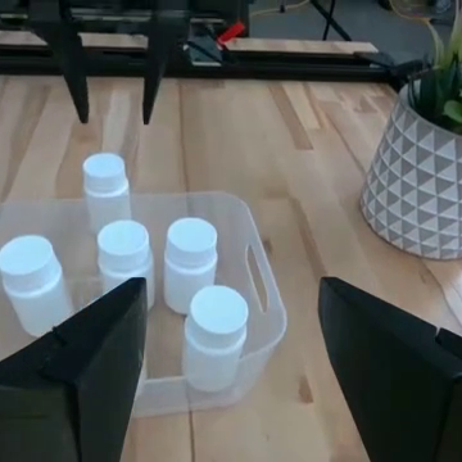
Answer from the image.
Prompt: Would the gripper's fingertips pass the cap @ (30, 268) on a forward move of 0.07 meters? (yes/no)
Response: no

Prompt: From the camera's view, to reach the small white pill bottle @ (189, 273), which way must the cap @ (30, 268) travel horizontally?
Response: right

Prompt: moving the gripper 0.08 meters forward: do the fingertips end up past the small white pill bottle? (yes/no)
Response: no

